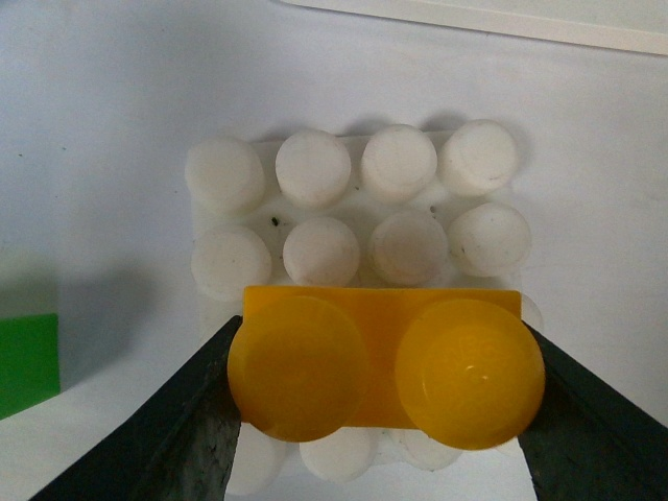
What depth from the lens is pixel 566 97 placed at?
0.628ft

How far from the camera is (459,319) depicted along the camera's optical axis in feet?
0.254

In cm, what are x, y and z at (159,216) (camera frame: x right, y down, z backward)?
(-7.0, -1.6, -16.7)

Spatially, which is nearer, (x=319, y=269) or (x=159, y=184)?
(x=319, y=269)

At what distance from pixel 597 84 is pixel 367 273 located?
0.479 ft

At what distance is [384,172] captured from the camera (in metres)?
0.155

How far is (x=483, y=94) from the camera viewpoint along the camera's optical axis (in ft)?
0.616

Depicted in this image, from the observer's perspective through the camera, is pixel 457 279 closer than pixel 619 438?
No

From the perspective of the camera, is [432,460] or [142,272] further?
[142,272]

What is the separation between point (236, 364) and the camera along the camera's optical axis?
77mm

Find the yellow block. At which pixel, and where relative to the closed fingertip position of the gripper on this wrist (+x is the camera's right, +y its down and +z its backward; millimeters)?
(383,361), offset (0, 4, 12)

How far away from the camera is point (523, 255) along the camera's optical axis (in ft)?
0.517

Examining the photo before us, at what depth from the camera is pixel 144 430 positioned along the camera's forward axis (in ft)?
0.211

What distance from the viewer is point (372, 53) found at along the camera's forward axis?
185 millimetres

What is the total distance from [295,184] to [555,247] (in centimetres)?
11.7

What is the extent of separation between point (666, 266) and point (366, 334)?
0.172 meters

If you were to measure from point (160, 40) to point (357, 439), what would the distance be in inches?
7.02

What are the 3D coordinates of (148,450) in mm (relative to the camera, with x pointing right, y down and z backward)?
(-27, 28, -61)
